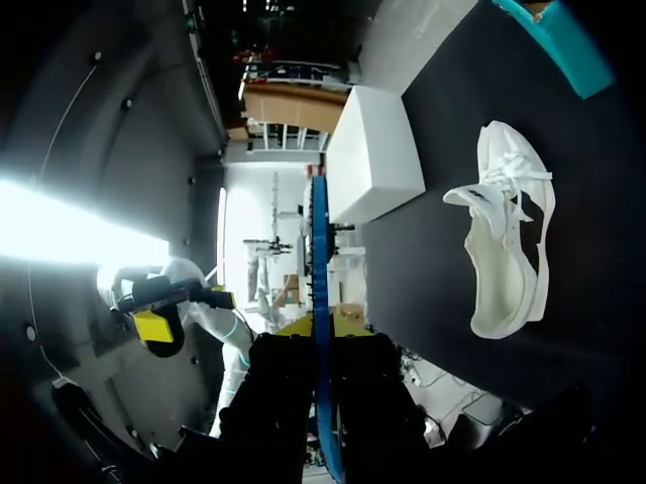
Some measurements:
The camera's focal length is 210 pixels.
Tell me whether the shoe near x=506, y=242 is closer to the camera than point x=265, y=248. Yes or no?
yes
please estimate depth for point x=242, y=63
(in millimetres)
It's 2221 millimetres away.
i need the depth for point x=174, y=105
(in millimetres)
Roughly 2352 millimetres from the viewpoint.
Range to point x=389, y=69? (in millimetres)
Approximately 1784 millimetres.
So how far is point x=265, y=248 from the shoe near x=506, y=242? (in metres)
Estimated: 1.641 metres.
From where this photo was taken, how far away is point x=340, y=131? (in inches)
I'd say 23.7 inches.
